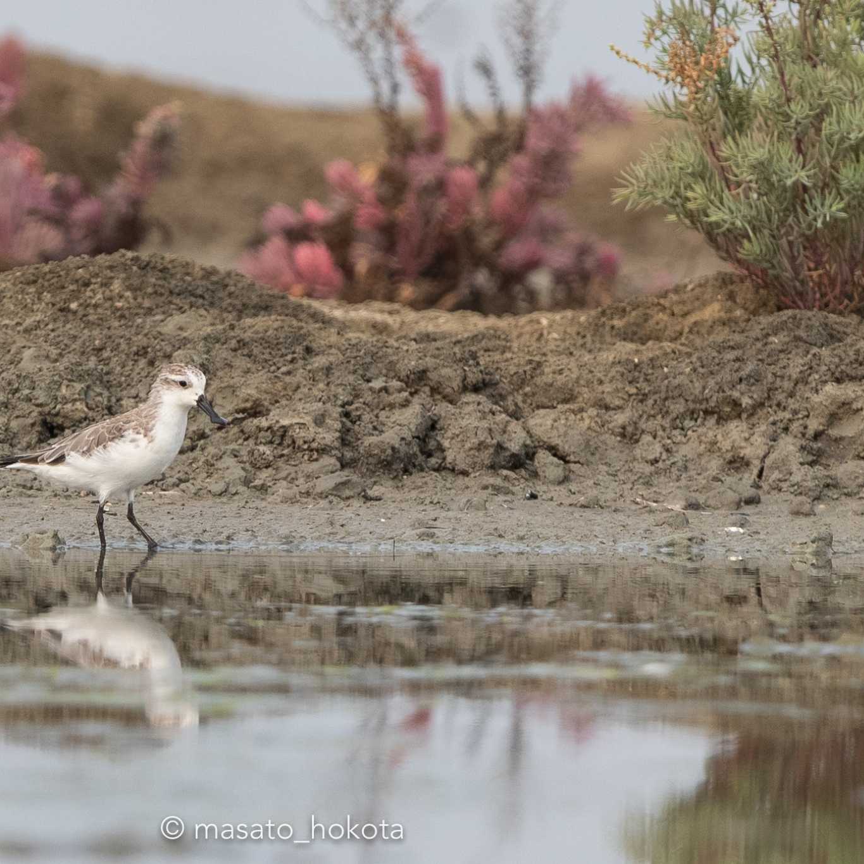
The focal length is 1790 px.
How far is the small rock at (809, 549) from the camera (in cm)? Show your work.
Endpoints: (789, 551), (833, 551)
Actual span ≈ 23.8 cm
Apparent span = 833 - 789 = 44 px
Depth = focal length * actual span / apparent span = 1790 * 23.8 / 44 = 968.2 cm
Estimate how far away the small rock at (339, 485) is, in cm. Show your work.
Endpoints: (314, 484), (367, 490)
Actual span ≈ 32.4 cm
Apparent span = sqrt((367 - 314)^2 + (490 - 484)^2) = 53 px
Depth = focal length * actual span / apparent span = 1790 * 32.4 / 53 = 1094.3 cm
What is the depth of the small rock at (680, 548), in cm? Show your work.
Endpoints: (656, 548), (703, 553)
Actual span ≈ 26.2 cm
Apparent span = sqrt((703 - 656)^2 + (553 - 548)^2) = 47 px
Depth = focal length * actual span / apparent span = 1790 * 26.2 / 47 = 997.8 cm
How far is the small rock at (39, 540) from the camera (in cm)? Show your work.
Endpoints: (19, 545), (63, 539)
Actual span ≈ 23.9 cm
Apparent span = sqrt((63 - 19)^2 + (545 - 539)^2) = 44 px
Depth = focal length * actual span / apparent span = 1790 * 23.9 / 44 = 972.3 cm
